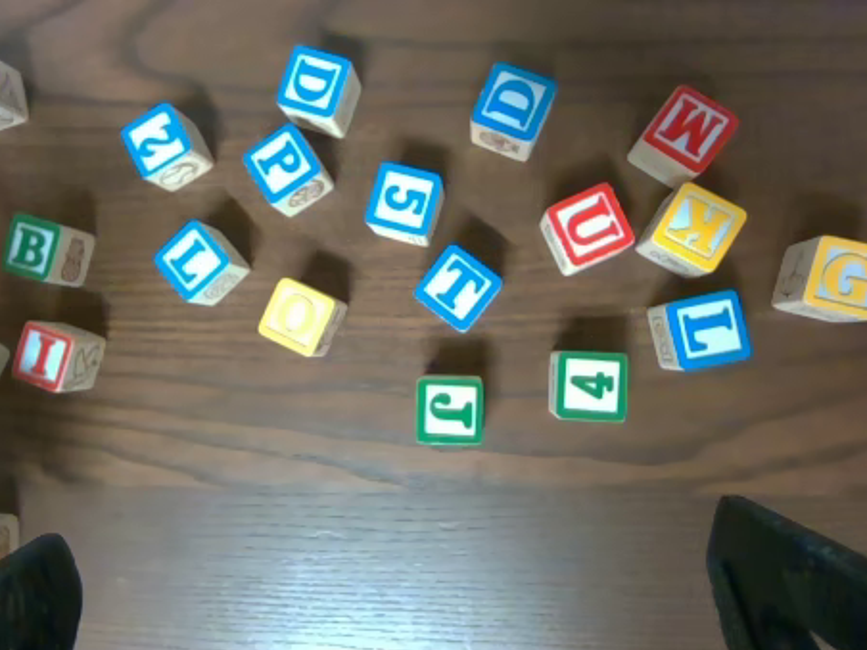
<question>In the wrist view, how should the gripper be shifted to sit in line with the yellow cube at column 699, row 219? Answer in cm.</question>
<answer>14.1 cm right, 0.8 cm up</answer>
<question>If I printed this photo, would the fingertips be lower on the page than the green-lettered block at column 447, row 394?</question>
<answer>yes</answer>
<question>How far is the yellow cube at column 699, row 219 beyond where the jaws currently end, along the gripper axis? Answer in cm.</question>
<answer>approx. 19.7 cm</answer>
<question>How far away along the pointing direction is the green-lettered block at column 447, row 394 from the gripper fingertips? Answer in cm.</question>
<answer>approx. 17.9 cm</answer>
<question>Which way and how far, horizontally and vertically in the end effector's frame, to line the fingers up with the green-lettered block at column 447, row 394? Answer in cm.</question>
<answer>3.4 cm right, 6.9 cm down</answer>
